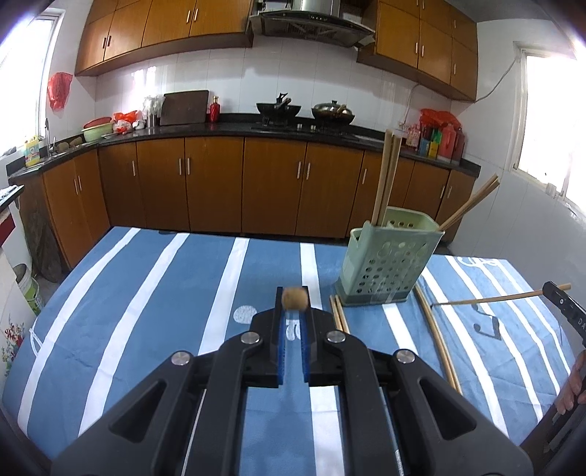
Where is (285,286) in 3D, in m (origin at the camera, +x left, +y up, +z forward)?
(0.011, -0.076, 0.358)

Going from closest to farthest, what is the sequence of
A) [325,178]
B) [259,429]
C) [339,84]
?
[259,429] < [325,178] < [339,84]

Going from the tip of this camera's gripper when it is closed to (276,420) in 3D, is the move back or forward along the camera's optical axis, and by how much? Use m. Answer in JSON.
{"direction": "forward", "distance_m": 0.044}

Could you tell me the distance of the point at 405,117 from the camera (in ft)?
5.564

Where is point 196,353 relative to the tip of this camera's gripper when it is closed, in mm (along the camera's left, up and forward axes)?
(116, -104, 99)

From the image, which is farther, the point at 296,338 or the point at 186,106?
the point at 186,106

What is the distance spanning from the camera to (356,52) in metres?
1.375

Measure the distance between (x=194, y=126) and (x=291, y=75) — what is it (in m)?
0.874

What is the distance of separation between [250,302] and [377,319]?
7.61 inches

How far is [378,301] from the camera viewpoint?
1.110 feet

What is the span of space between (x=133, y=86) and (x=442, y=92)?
2.943 meters

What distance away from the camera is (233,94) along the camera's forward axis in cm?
152.3

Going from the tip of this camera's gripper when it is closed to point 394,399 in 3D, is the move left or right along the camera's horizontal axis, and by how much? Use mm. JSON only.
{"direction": "right", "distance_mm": 34}

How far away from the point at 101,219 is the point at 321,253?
175.5cm

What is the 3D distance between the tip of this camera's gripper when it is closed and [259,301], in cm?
20.5

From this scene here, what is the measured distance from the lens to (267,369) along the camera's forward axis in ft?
0.216

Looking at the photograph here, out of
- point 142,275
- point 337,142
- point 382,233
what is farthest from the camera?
point 337,142

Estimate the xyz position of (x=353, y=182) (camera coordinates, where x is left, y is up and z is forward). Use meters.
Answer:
(-0.412, 0.380, 1.435)

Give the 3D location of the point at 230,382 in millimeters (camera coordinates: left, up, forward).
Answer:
(19, -43, 56)

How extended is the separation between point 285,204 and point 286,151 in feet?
1.161

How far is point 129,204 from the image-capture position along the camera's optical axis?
1345mm

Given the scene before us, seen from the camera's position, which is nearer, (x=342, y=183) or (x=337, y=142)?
(x=337, y=142)

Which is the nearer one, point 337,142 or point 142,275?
point 142,275

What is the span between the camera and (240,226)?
1.541m

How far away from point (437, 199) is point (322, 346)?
6.247 feet

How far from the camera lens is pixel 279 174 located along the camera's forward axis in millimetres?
1369

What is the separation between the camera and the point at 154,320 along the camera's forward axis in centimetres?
25.5
